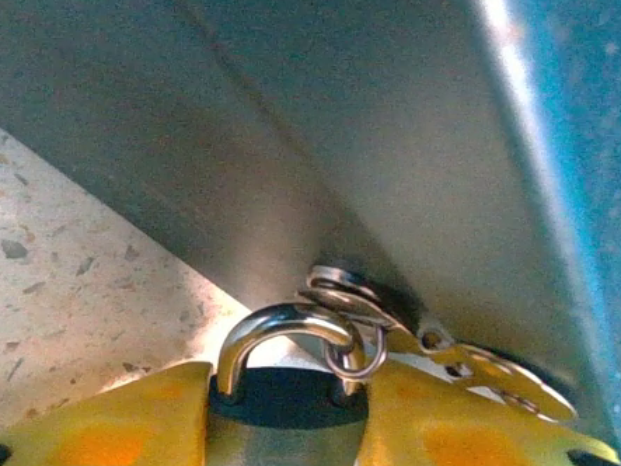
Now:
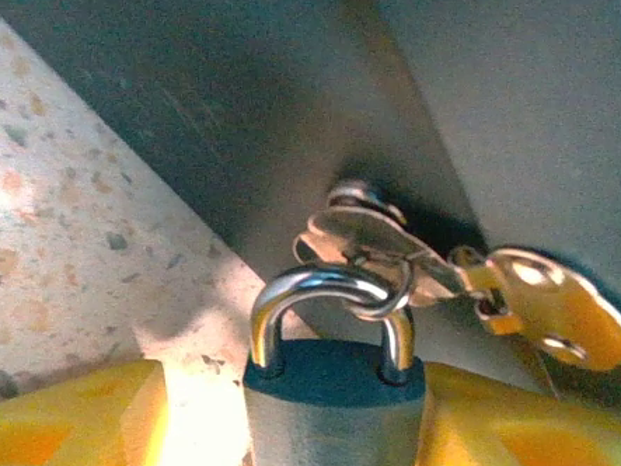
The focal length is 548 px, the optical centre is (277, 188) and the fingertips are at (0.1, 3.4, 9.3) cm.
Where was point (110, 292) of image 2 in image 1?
[8, 305]
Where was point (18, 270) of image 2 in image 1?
out of view
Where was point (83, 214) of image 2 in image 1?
out of view
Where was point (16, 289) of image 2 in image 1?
out of view
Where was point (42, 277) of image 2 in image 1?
out of view
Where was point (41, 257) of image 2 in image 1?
out of view
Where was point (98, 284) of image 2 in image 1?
out of view
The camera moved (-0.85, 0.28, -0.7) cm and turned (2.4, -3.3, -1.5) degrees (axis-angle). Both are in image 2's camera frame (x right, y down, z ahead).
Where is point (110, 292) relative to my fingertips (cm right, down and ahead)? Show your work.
Same point in image 1: (8, 305)
Lens distortion: small
With the camera's turn undone = (8, 305) rotated by (-2.4, 3.3, 1.5) degrees = (41, 319)
Parallax in x = 41 - 110 = -69 px
Pixels from centre = 41 - 277 = -236 px
Depth = (focal length * move right - pixels from centre * move ahead) / parallax = (548 * (-0.85) - (-236) * (-0.7)) / (-69) = (-465.8 - 165.2) / (-69) = -631 / (-69) = 9.1 cm
Right of the camera = (x - centre x) * depth / focal length = (110 - 277) * 9.1 / 548 = -2.8 cm
Down from the camera = (y - centre y) * depth / focal length = (292 - 188) * 9.1 / 548 = 1.7 cm
From the fingertips = (right, down, depth) - fingertips = (-2.8, 1.7, 9.1) - (0.1, 3.4, 9.3) = (-2.9, -1.7, -0.2) cm
Between the fingers? maybe
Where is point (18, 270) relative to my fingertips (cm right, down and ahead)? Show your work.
Same point in image 1: out of view, so can't triangulate
Estimated depth: about 7.9 cm
Right of the camera = (x - centre x) * depth / focal length = (18 - 277) * 7.9 / 548 = -3.7 cm
Down from the camera = (y - centre y) * depth / focal length = (270 - 188) * 7.9 / 548 = 1.2 cm
From the fingertips = (right, down, depth) - fingertips = (-3.7, 1.2, 7.9) - (0.1, 3.4, 9.3) = (-3.8, -2.2, -1.4) cm
Between the fingers? no
